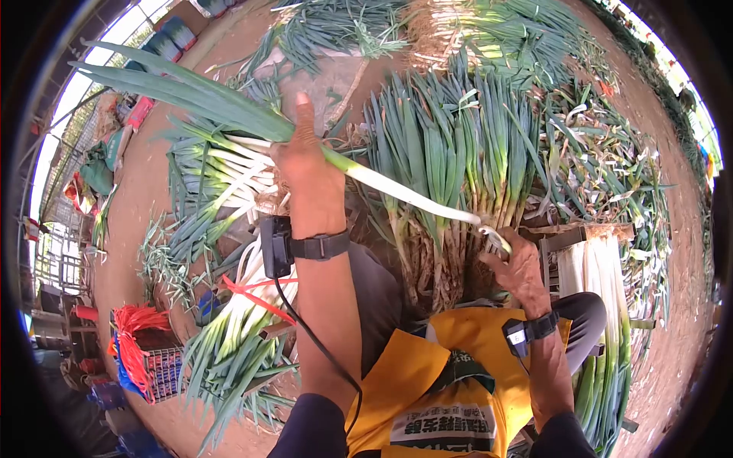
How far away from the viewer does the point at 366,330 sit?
0.303 meters

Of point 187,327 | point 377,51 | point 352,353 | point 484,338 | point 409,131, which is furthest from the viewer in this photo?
point 377,51

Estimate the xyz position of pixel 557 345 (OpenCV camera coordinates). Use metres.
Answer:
(0.297, 0.183, 0.250)

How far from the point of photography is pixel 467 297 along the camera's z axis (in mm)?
719

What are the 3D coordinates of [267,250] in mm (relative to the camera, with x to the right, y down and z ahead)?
(-111, 22, 237)

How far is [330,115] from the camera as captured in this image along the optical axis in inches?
37.03

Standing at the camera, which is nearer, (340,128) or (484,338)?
(484,338)

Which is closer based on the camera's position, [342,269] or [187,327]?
[342,269]

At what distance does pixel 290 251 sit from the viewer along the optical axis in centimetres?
24.0

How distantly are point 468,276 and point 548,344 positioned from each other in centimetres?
45.8

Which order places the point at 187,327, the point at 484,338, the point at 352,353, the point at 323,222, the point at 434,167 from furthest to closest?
1. the point at 187,327
2. the point at 434,167
3. the point at 484,338
4. the point at 352,353
5. the point at 323,222

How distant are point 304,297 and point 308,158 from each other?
14.7 cm

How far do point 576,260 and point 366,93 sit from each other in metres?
1.056

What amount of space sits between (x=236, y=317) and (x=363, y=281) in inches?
17.18

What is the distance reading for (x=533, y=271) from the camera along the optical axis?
306 mm

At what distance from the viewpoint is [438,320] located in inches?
18.87

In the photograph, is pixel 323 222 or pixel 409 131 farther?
pixel 409 131

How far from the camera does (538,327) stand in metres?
0.274

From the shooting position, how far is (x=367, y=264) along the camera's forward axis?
322 mm

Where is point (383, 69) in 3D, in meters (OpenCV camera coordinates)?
(0.069, -0.830, 1.011)

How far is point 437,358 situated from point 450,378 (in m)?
0.049

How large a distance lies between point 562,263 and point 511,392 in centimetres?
40.9

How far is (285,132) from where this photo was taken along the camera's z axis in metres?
0.234
